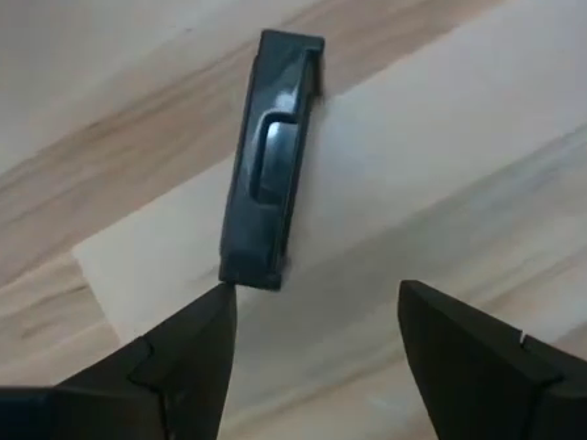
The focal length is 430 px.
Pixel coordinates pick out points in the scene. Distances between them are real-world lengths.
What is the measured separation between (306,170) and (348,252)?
30 millimetres

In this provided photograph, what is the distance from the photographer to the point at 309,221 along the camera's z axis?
0.458 feet

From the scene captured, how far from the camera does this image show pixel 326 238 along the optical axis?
0.139 m

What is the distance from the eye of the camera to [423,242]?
13.7 centimetres

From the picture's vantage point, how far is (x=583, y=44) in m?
0.133

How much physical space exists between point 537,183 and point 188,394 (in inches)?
4.78

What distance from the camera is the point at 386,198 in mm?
138

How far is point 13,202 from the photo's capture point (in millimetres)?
147

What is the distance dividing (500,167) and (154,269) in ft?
0.387

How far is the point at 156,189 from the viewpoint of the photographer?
0.470 ft

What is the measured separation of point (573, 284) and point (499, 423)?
0.089 meters

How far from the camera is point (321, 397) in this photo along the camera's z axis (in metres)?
0.140

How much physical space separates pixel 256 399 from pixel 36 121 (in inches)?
4.83

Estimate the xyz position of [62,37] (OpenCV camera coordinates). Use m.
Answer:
(-0.080, -0.063, 0.145)

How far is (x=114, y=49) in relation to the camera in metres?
0.143

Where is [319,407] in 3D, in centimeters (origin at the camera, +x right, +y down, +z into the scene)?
(0.9, 6.2, 14.0)

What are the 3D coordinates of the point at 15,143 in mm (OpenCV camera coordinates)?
(-98, -27, 147)

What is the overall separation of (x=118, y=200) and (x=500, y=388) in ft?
0.411
